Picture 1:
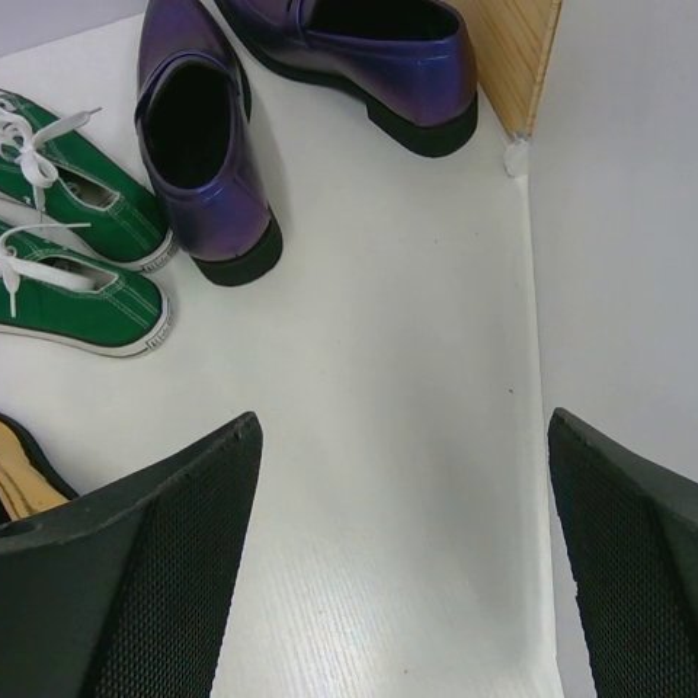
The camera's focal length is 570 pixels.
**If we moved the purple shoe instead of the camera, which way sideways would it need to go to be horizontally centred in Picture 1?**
Right

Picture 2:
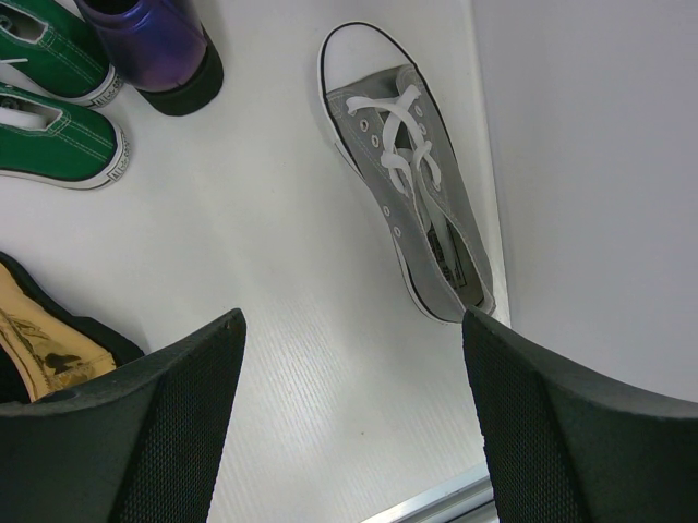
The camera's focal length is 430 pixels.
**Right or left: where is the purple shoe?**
Left

